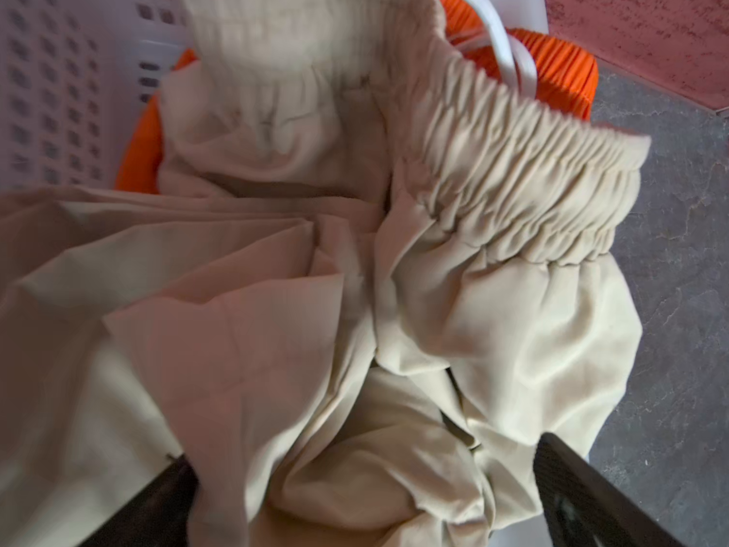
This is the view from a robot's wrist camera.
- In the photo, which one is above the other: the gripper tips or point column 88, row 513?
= the gripper tips
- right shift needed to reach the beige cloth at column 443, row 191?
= yep
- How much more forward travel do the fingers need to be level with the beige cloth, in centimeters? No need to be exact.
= 4
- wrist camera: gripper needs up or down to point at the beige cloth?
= up
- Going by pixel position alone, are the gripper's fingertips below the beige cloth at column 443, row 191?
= yep
